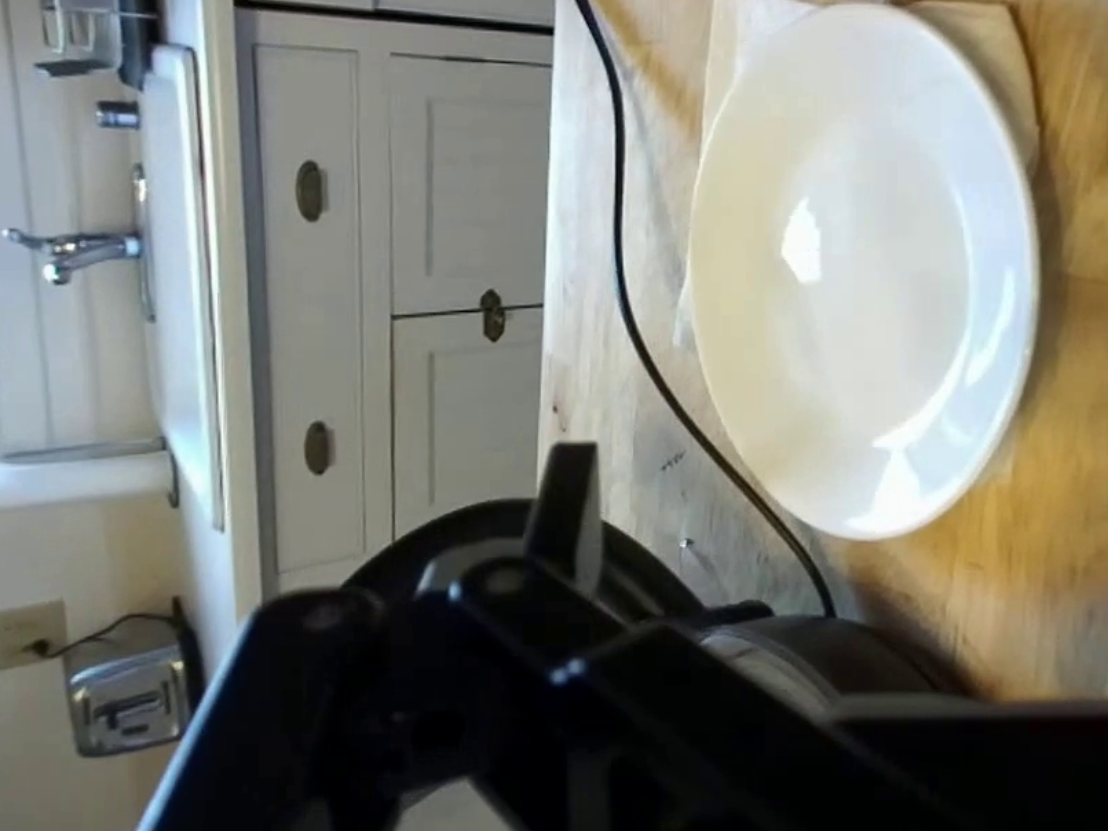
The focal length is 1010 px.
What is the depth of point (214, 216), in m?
1.225
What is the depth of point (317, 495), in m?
1.437
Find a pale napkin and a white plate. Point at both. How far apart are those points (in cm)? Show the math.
Pale napkin: at (1001, 39), depth ≈ 28.3 cm
White plate: at (863, 266), depth ≈ 34.2 cm
Offset across the image ≈ 6.5 cm
Depth offset = 34.2 - 28.3 = 5.9 cm
Straight-line distance = sqrt(offset across the image^2 + depth offset^2) = sqrt(6.5^2 + 5.9^2) = 8.8 cm
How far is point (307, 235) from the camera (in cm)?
133.5
